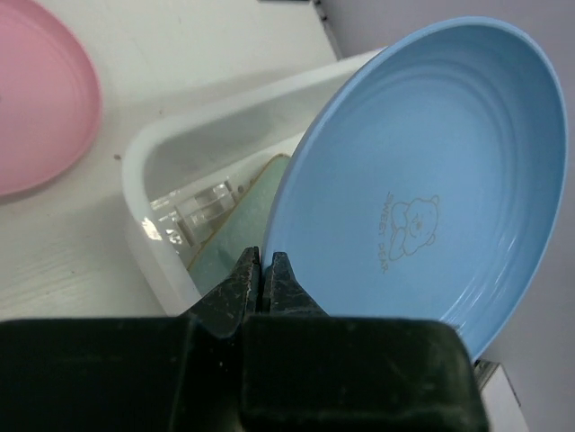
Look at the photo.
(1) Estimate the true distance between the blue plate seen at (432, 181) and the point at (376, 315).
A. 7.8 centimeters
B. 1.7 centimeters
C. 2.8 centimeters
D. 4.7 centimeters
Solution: A.
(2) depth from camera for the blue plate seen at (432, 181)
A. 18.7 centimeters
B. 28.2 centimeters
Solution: A.
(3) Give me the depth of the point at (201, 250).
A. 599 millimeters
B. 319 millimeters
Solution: B.
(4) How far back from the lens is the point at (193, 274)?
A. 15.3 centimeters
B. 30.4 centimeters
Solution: B.
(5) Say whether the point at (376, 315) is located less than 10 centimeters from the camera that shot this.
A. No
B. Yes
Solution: A.
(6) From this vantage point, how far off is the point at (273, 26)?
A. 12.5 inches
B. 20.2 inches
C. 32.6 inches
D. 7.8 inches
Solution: B.
